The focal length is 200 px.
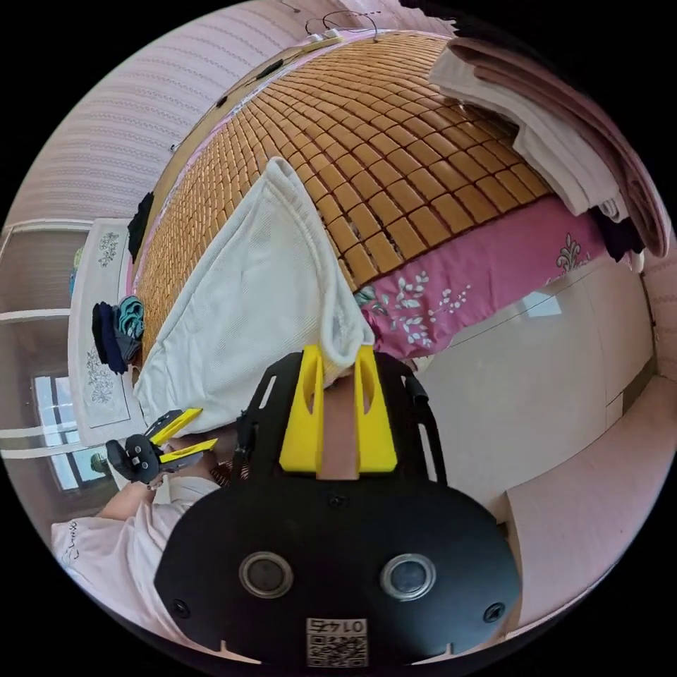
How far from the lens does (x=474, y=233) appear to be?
0.442ft

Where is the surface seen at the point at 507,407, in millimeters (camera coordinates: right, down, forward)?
(596, 222, 538)

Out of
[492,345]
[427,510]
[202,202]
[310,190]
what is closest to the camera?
[427,510]

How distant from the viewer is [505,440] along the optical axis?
537 mm

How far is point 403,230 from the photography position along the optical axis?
0.163m

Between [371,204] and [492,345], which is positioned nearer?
[371,204]

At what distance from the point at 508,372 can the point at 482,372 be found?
0.099m

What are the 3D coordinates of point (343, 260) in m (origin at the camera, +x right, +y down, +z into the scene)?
(0.003, -0.087, 0.195)

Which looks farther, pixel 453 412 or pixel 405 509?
pixel 453 412

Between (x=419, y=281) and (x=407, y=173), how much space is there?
12.0 cm

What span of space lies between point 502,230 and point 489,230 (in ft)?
0.047

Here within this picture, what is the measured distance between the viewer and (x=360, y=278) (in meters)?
0.186

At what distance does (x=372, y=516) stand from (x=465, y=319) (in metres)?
0.195

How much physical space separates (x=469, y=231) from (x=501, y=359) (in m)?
0.618

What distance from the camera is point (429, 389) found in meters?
0.672

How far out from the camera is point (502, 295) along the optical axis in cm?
15.3

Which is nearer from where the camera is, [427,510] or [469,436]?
[427,510]

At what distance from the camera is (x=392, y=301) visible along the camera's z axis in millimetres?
182

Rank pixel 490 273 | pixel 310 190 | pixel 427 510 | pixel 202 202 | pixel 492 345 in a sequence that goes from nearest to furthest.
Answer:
pixel 427 510 → pixel 490 273 → pixel 310 190 → pixel 202 202 → pixel 492 345

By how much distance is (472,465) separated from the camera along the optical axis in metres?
0.594

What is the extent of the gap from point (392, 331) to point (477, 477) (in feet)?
2.737

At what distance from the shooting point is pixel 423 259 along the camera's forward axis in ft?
0.524

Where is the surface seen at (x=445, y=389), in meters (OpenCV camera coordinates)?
(0.378, 0.158, 0.646)
